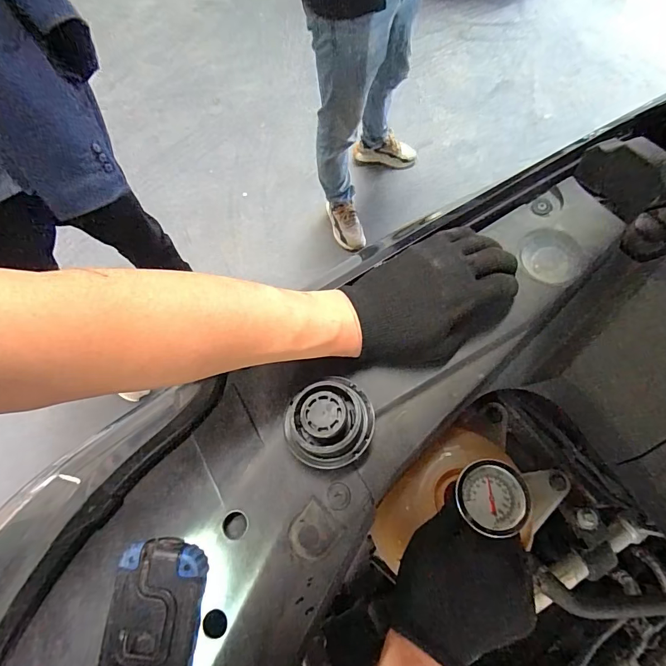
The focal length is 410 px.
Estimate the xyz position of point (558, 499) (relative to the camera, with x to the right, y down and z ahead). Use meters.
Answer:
(0.233, 0.173, 0.428)

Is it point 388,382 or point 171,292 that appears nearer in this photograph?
point 171,292

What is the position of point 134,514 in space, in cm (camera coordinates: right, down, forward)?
(-15.9, 14.5, 33.0)

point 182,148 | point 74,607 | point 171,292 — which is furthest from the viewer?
point 182,148

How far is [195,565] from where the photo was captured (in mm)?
298

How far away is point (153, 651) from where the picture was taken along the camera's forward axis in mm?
284

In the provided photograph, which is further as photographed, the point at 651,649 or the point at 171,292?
the point at 651,649

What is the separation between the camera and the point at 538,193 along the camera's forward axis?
0.425 metres

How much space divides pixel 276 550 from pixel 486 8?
2.886 m

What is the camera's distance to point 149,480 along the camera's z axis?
1.107ft

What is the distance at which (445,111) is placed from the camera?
1905 mm

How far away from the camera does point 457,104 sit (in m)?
1.915

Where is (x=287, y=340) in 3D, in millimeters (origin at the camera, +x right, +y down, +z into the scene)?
(-32, 5, 291)

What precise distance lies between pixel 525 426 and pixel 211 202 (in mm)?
1618

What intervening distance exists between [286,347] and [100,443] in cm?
21.5

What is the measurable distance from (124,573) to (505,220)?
17.37 inches

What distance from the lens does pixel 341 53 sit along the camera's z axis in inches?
38.99

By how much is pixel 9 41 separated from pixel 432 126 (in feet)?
5.580

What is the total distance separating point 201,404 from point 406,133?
6.066 ft

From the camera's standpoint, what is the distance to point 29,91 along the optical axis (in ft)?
1.846

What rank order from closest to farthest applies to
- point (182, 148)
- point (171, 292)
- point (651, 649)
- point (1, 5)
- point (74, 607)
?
point (171, 292)
point (74, 607)
point (651, 649)
point (1, 5)
point (182, 148)

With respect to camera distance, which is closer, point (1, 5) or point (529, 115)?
point (1, 5)

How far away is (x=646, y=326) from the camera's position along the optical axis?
356 millimetres
